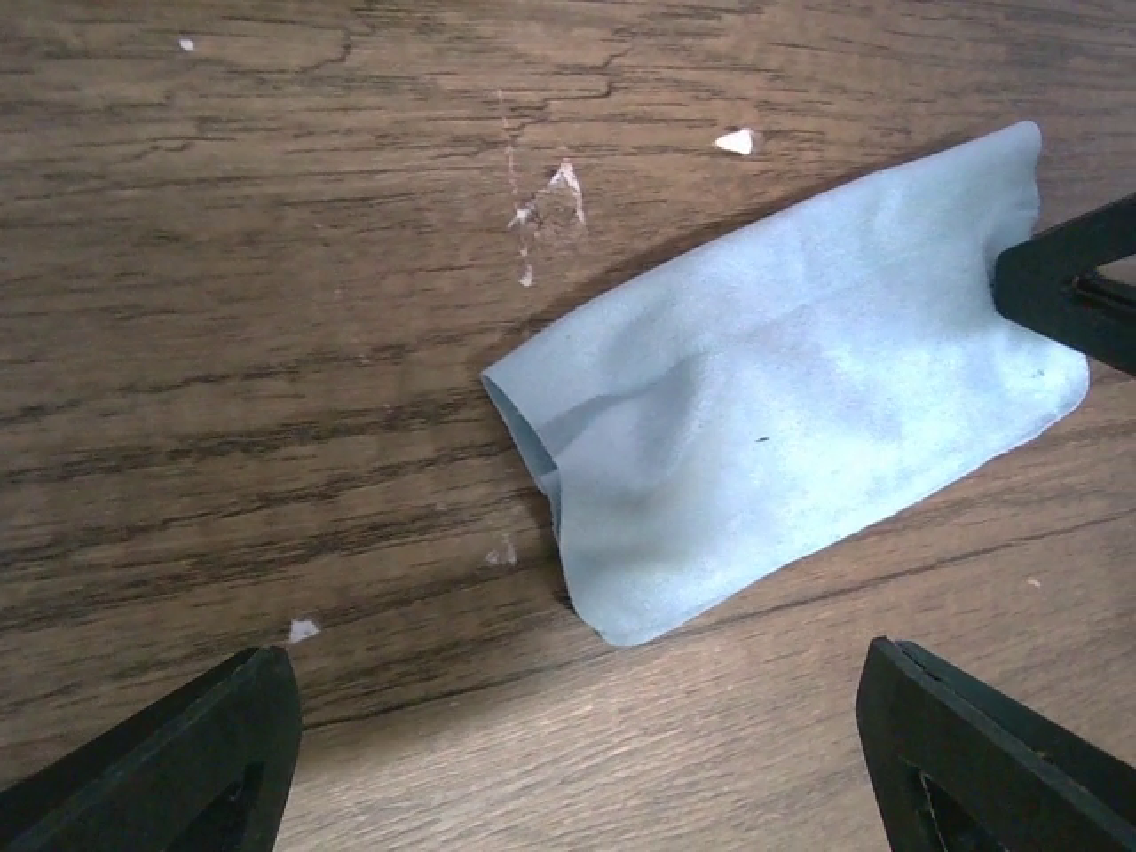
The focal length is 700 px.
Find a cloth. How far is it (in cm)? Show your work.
Location: (806, 373)
Edges: (738, 230), (881, 518)
Size in the image = √((881 − 738)² + (518 − 230)²) = 322 px
Real size ≈ 6.7 cm
Distance from the camera = focal length × real size / size in the image = 700 × 6.7 / 322 = 14.6 cm
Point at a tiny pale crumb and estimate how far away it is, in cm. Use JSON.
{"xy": [306, 629], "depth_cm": 10.8}
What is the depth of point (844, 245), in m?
0.138
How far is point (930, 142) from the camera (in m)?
0.152
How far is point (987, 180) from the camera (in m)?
0.152
